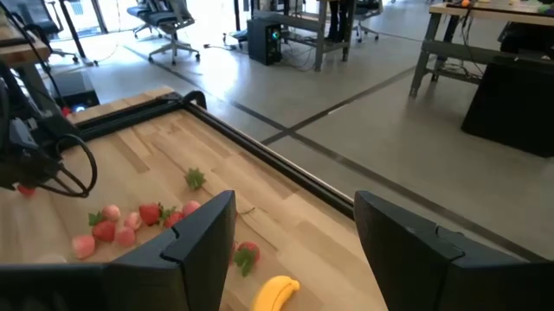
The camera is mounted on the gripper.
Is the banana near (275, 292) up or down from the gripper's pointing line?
down

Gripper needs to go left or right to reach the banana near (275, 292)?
left

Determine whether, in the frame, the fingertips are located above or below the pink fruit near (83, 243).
above

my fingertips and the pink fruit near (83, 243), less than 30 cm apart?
no

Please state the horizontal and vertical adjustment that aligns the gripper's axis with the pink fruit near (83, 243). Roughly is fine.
left by 28 cm, then down by 20 cm

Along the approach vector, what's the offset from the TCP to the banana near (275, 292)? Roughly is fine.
16 cm

